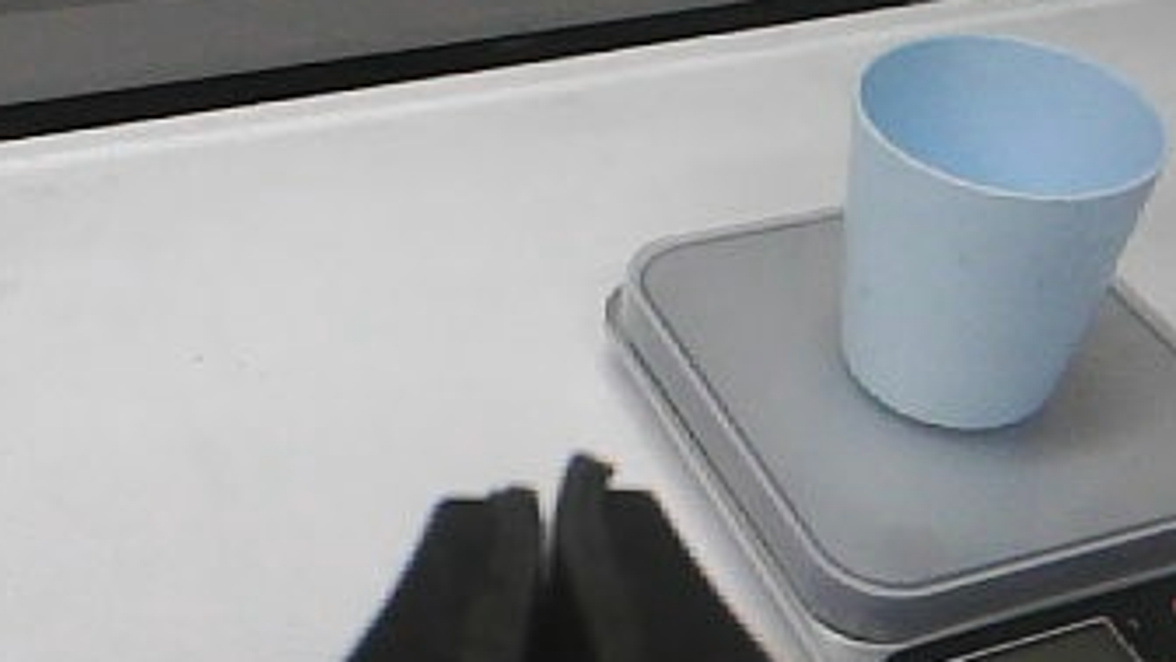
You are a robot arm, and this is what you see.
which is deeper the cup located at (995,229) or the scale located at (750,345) scale
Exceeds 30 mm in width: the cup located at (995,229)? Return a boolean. True
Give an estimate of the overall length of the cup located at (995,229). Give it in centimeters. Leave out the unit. 10.2
